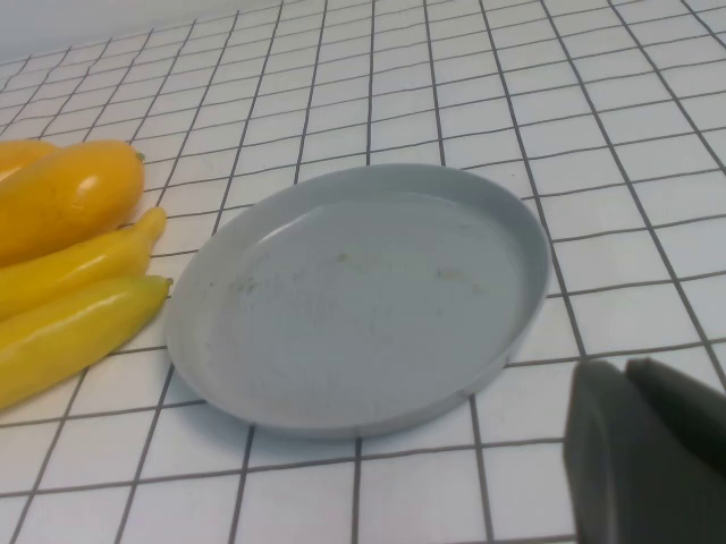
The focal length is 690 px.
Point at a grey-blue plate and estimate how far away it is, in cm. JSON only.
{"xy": [371, 294], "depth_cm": 36.0}
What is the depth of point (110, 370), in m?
0.363
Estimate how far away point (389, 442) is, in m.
0.292
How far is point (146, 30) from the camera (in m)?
0.755
